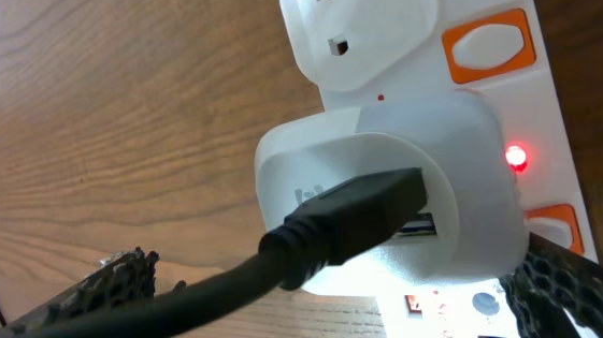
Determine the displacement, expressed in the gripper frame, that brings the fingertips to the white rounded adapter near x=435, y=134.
Right: 0.026 metres, up: 0.043 metres and back: 0.005 metres.

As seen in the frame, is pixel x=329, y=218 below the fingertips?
No.

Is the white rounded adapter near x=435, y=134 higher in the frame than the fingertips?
Yes.

